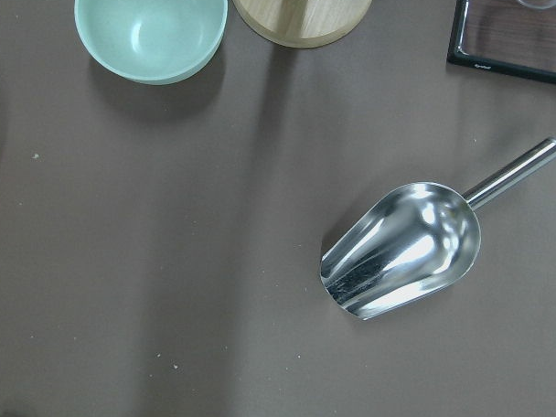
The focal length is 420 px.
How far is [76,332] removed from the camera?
40.5 centimetres

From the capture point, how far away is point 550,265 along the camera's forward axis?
412 millimetres

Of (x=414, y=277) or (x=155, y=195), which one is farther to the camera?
(x=155, y=195)

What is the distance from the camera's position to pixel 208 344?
405mm

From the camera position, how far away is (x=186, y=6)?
0.41 m

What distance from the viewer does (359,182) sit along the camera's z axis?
1.367ft

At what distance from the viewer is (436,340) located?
1.333 feet

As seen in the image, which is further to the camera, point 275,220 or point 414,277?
point 275,220

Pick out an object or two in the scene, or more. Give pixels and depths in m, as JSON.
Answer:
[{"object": "metal scoop", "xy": [401, 252], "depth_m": 0.388}]

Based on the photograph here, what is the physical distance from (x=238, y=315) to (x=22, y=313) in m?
0.21

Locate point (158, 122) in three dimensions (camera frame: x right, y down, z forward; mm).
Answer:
(-119, -86, 420)

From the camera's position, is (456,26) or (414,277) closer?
(414,277)

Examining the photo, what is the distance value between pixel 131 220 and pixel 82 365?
0.14 metres

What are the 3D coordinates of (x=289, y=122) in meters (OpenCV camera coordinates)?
(0.011, -0.085, 0.421)

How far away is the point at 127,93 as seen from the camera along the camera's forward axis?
1.385 feet

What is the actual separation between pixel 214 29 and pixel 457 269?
0.31 meters

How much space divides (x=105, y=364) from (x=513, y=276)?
0.40 m

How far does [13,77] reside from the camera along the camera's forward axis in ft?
1.39
